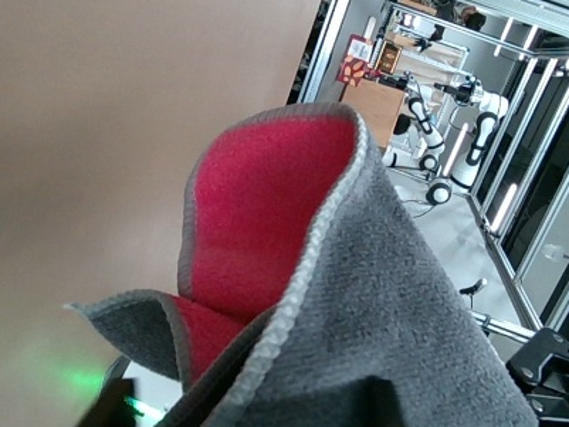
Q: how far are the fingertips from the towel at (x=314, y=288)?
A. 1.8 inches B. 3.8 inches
A

